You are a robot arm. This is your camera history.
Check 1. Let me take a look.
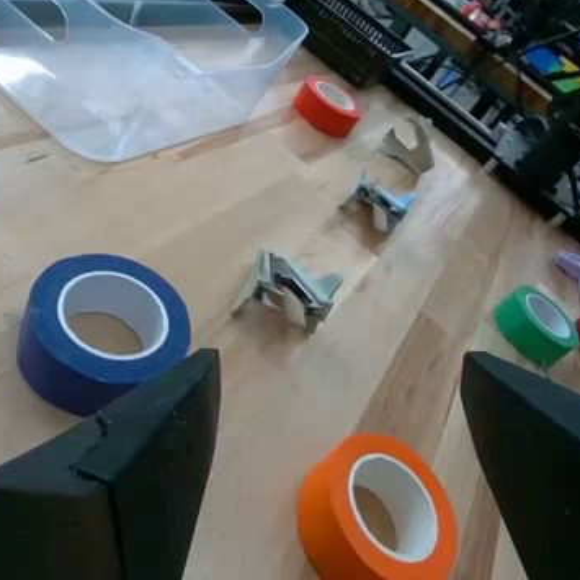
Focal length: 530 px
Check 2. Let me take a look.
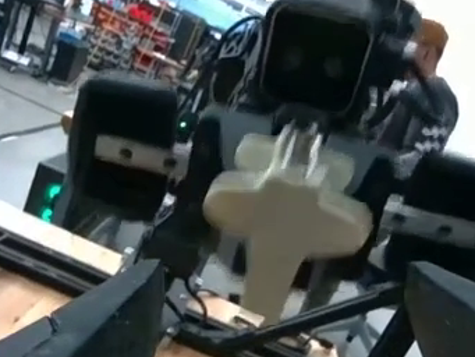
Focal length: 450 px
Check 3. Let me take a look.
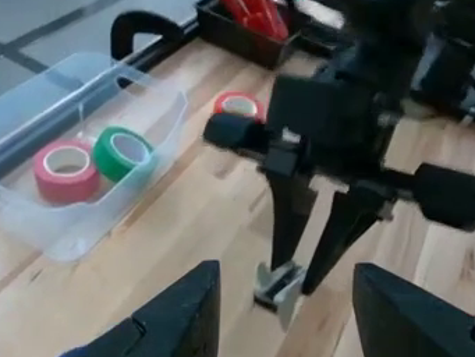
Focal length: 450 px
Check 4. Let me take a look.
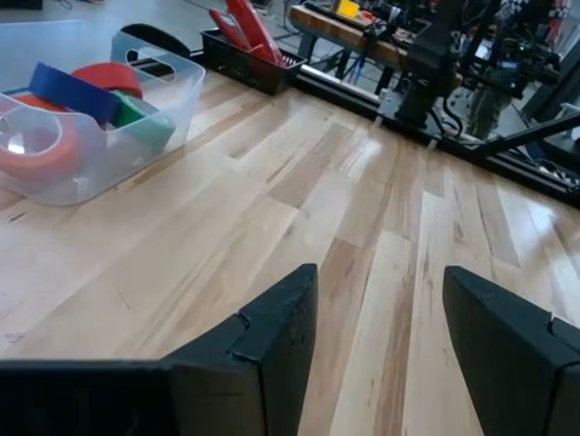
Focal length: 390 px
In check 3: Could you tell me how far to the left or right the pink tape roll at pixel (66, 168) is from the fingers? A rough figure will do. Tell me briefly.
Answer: Just about 20 cm left.
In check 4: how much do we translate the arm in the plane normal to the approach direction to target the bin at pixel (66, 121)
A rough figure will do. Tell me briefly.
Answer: Correction is 20 cm left and 3 cm up.
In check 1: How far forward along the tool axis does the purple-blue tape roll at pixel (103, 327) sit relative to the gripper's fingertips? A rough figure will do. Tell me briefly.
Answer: Around 11 cm to go.
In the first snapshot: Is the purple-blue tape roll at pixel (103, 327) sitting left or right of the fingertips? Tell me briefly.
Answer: Left, as far as I can tell.
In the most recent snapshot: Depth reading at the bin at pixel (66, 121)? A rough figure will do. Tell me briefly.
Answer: Somewhere near 27 cm.
